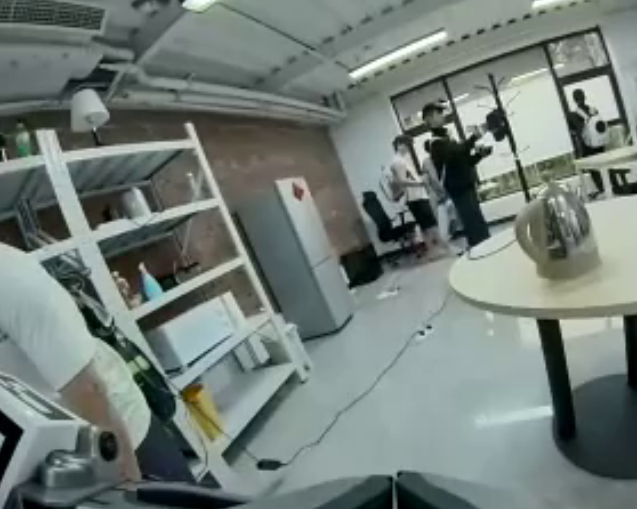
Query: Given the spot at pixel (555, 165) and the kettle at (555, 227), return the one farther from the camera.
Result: The spot at pixel (555, 165).
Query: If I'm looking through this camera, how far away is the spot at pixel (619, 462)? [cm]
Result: ~74.5 cm.
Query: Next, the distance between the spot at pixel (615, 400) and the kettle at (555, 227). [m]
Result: ~0.979 m.
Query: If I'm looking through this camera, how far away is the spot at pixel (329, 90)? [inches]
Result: ~215.4 in.
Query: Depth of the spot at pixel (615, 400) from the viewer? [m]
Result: ~0.989 m.
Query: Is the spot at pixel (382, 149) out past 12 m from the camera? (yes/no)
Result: No.
